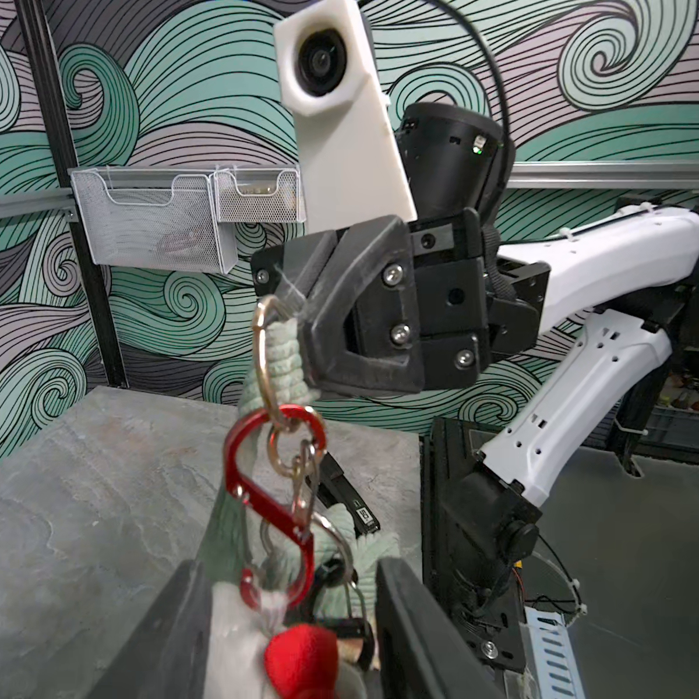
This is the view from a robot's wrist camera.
- the red carabiner at <238, 433> sideways distance from gripper: 1.2 cm left
- tool tip to the red carabiner at <238, 433> along axis: 1.1 cm
- Wrist-cam up/down from the tool axis toward the red carabiner at <238, 433>: up
